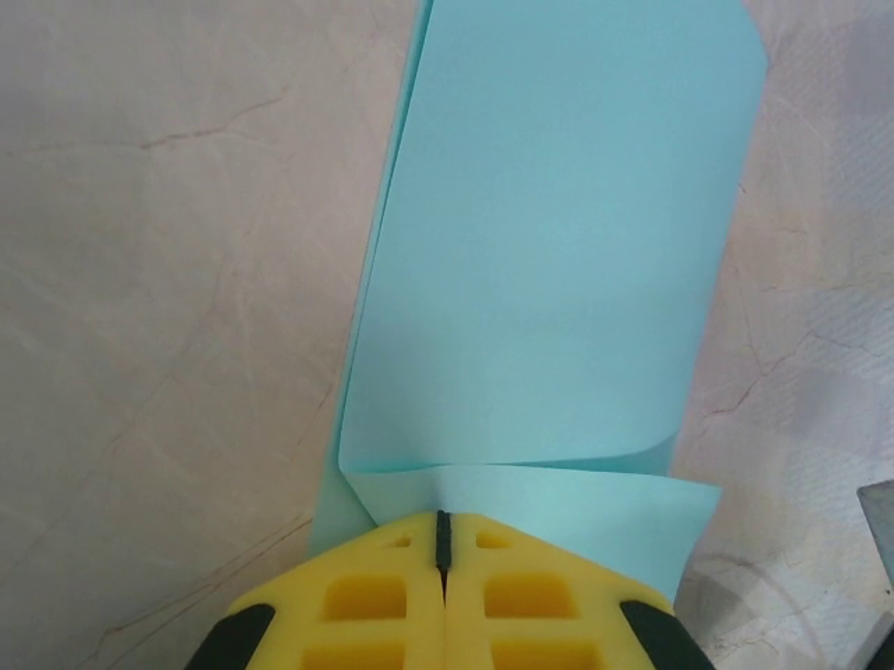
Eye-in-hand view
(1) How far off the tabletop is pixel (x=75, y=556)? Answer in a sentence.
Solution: Its height is 0mm.
